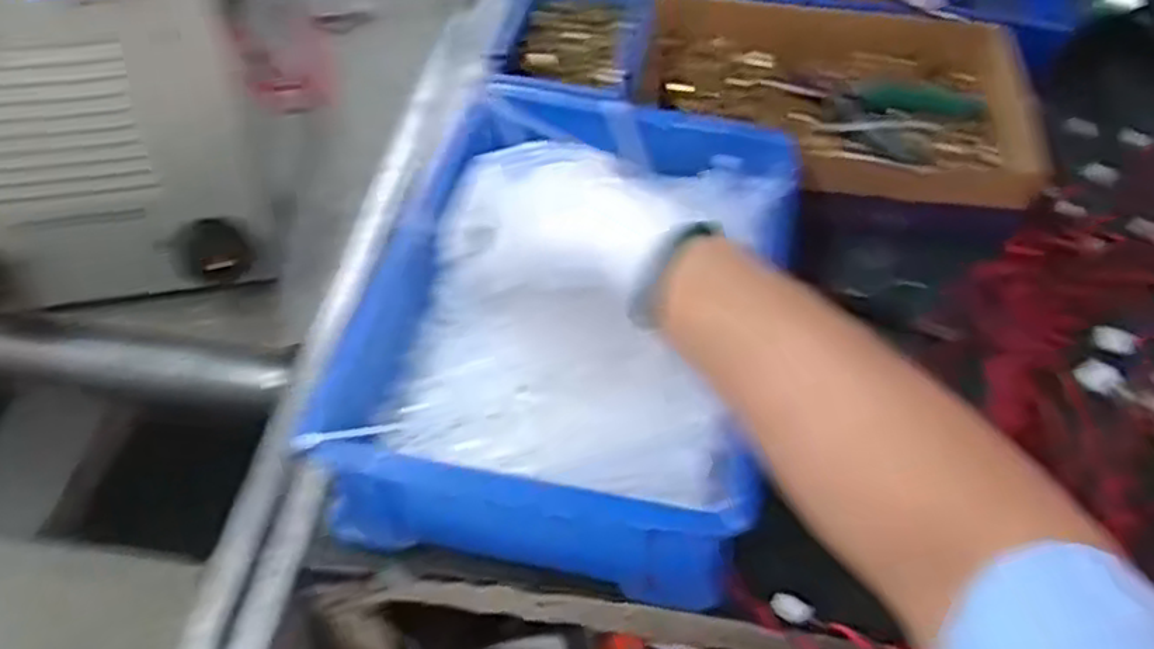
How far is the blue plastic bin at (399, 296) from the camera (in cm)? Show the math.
Endpoints: (603, 100), (510, 561)
Physical size ≈ 26.1 cm
Apparent size = √((603 - 510)² + (561 - 100)²) = 470 px
Focal length ≈ 950 px
Depth = focal length · physical size / apparent size = 950 · 26.1 / 470 = 52.8 cm
